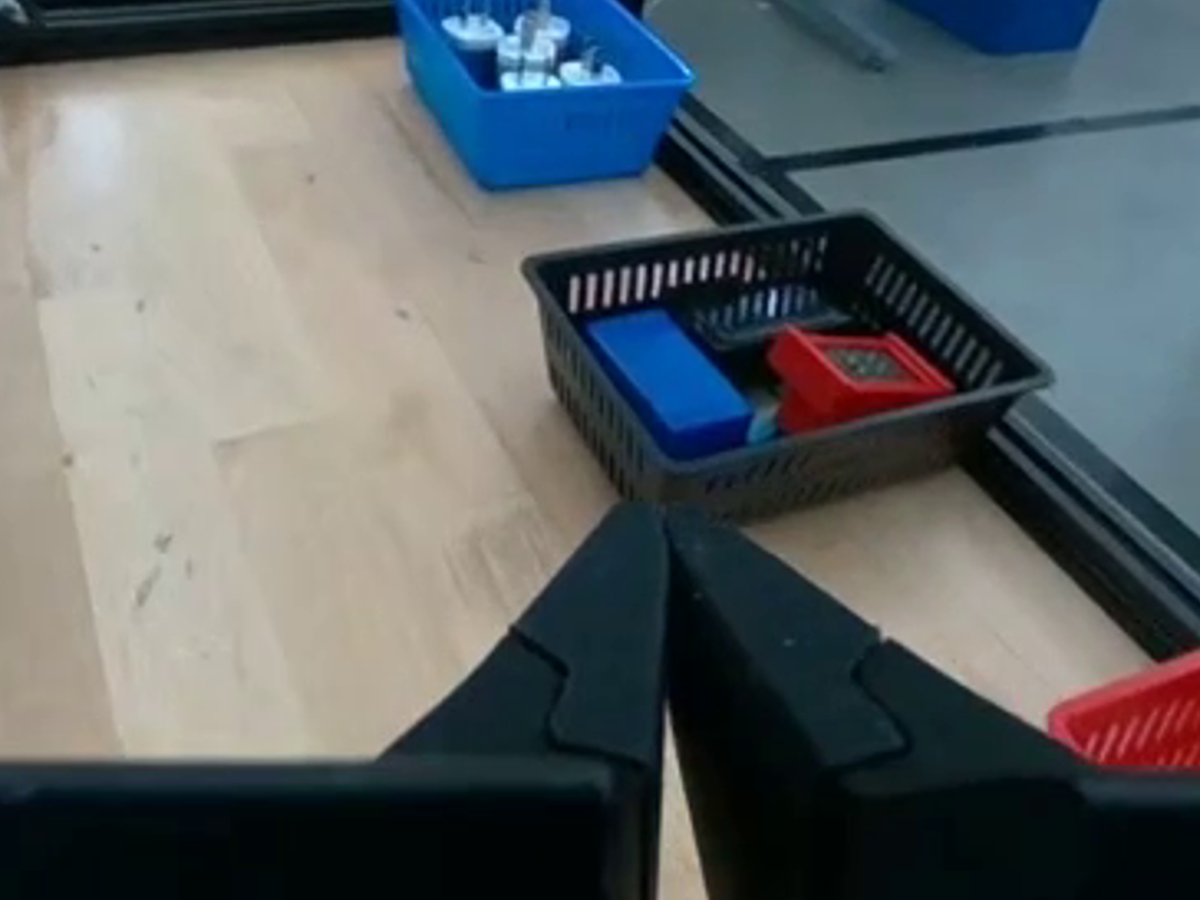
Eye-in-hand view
In image coordinates, is the black basket at (x=806, y=268) located right or left of the blue basket at (x=558, y=136)?
=> right
Hey, in this wrist-cam shot, is the blue basket at (x=558, y=136) down or up from the blue block at (x=697, y=410)?
=> up
Is the black basket at (x=806, y=268) wider than 30cm across? (yes/no)
=> no
Measured from the camera's view, what's the offset of the black basket at (x=806, y=268) from the blue block at (x=697, y=410) in left/right, up/down and forward/back? Give it in centimeters.
=> right 5.4cm / up 5.4cm / forward 7.1cm
